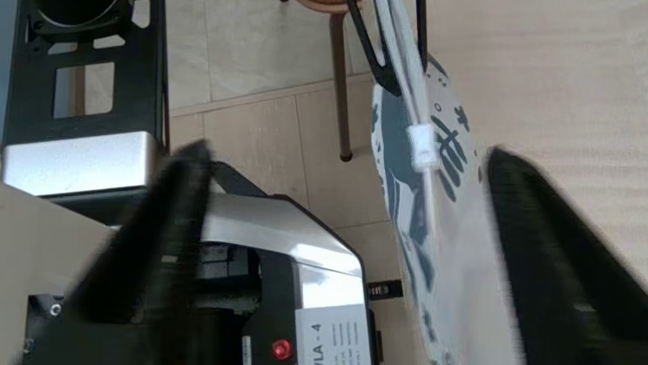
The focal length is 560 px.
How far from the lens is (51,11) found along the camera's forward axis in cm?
51.9

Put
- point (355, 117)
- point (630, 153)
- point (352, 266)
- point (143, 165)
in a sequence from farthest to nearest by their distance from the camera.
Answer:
point (355, 117) > point (352, 266) > point (143, 165) > point (630, 153)

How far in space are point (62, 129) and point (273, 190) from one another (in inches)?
25.97

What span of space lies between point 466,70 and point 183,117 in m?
1.043

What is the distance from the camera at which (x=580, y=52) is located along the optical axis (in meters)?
0.302

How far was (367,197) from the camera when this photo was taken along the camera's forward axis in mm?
1108

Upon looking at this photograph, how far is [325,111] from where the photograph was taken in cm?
119.8

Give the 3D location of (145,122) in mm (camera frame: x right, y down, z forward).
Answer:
(-166, -56, 515)

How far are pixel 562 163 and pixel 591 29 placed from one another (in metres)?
0.081

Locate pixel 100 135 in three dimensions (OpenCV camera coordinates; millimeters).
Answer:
(-207, -44, 512)

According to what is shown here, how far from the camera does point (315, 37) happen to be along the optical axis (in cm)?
126.9

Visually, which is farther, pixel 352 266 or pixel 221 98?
pixel 221 98

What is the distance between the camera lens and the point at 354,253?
83.0cm

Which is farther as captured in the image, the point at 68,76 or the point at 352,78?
the point at 352,78

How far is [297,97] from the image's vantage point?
1226 mm

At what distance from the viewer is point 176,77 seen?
131.2 centimetres

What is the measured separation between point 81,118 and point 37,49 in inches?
3.95

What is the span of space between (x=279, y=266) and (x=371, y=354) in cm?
18.6

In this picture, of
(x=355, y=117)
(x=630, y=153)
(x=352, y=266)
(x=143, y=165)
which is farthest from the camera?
(x=355, y=117)

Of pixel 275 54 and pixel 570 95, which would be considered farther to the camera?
pixel 275 54

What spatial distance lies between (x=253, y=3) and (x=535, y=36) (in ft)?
3.706

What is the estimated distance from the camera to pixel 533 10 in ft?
1.033

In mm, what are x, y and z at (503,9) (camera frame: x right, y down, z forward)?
(101, -98, 318)
